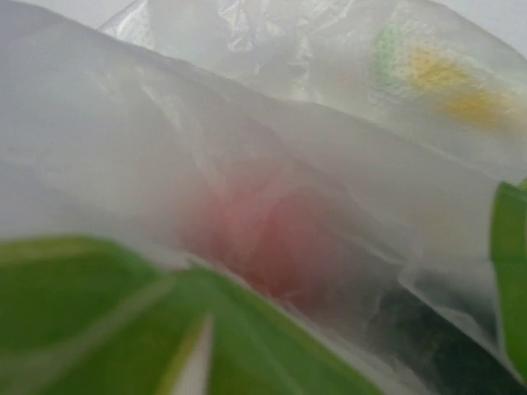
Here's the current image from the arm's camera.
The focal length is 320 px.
Query: Checking: how far is the plastic bag near (125, 127) from my camera right now (cm)?
Result: About 22 centimetres from the camera.
Query: how far left-right is the plastic bag near (125, 127) relative to the hand
Measure in cm.
Result: That's 9 centimetres left.
